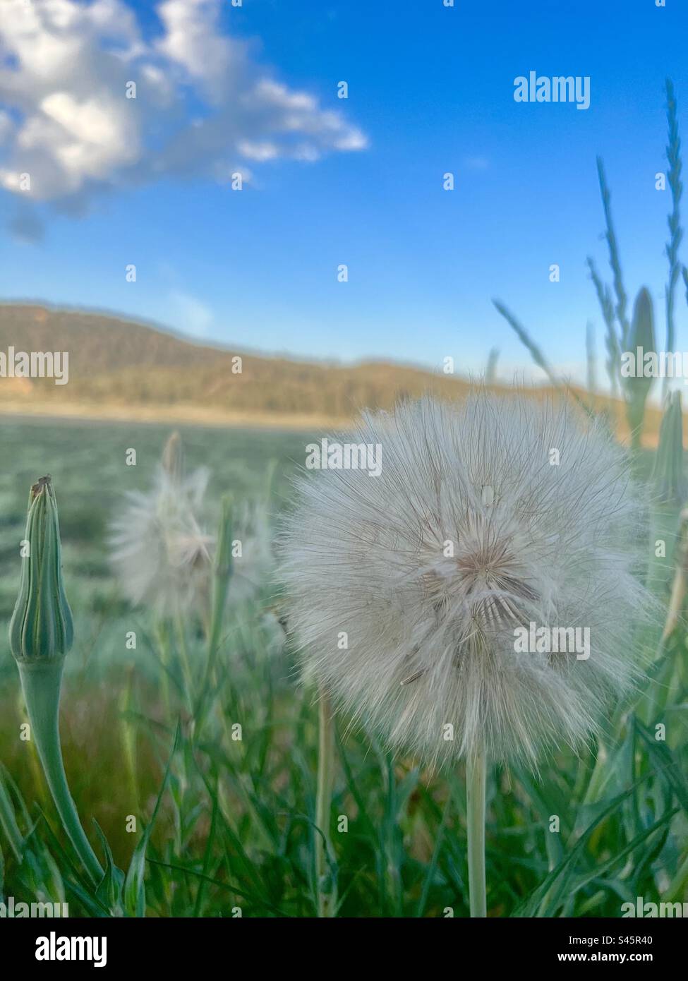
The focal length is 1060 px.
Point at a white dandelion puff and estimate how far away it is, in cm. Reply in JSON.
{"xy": [469, 576], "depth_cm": 25.7}
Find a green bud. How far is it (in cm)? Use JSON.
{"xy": [41, 586], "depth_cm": 26.0}
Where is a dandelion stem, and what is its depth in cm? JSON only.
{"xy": [325, 807], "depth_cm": 29.1}
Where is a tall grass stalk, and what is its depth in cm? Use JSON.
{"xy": [674, 211], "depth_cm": 31.7}
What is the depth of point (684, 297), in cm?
31.6
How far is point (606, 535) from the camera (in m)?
0.27
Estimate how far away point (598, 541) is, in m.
0.27
